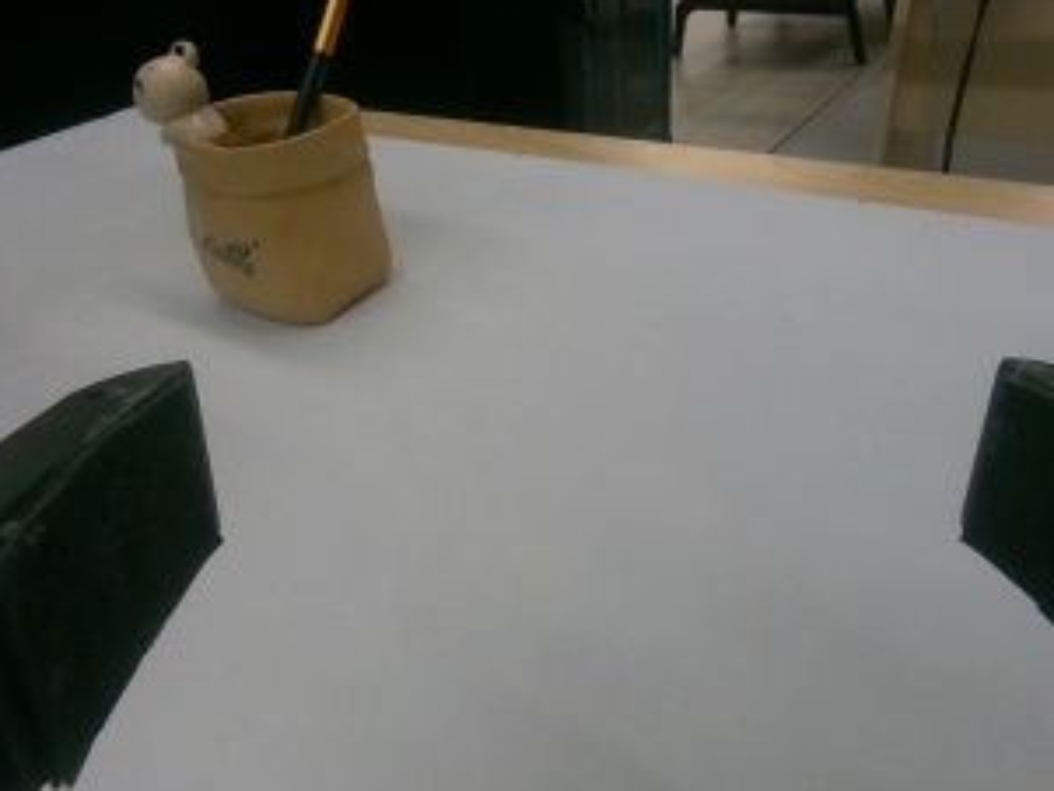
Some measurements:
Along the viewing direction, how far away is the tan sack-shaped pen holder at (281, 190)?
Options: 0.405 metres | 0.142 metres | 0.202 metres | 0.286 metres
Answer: 0.286 metres
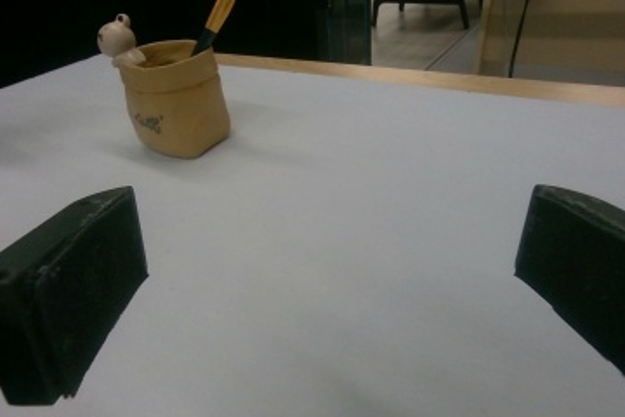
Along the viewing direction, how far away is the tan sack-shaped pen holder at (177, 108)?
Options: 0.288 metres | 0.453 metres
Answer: 0.288 metres
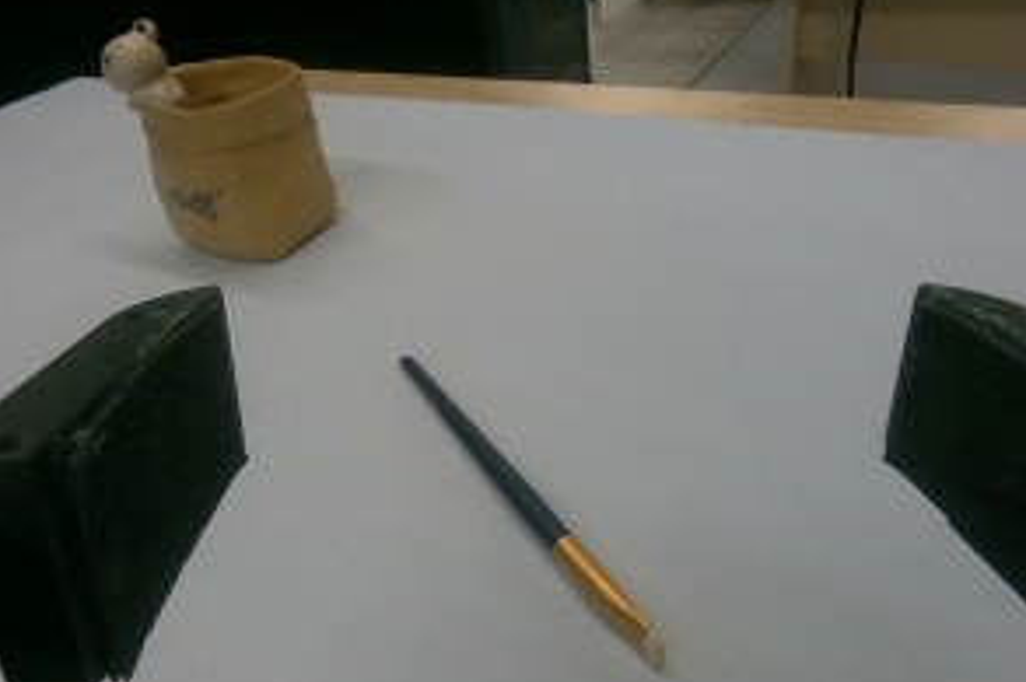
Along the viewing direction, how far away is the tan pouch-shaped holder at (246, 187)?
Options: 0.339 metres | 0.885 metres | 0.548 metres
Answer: 0.339 metres
